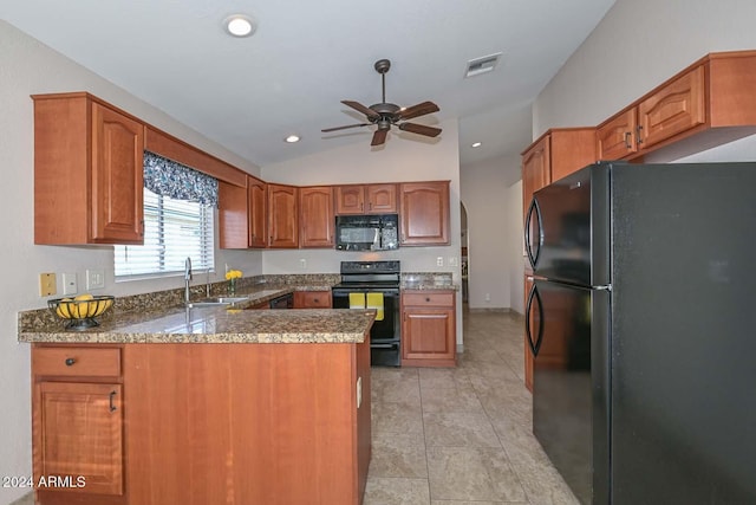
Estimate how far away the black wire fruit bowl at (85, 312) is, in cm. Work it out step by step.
Opposite edges: (49, 307), (114, 299)
Actual span ~ 33.5 cm
Span in pixels = sqrt((114 - 49)**2 + (307 - 299)**2) = 65 px
Focal length ~ 350 px
Depth = focal length * actual span / span in pixels = 350 * 33.5 / 65 = 180.4 cm
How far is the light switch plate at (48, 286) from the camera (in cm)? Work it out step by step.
Opposite edges: (48, 272), (48, 296)
Actual span ~ 12.6 cm
Span in pixels = 296 - 272 = 24 px
Depth = focal length * actual span / span in pixels = 350 * 12.6 / 24 = 183.8 cm
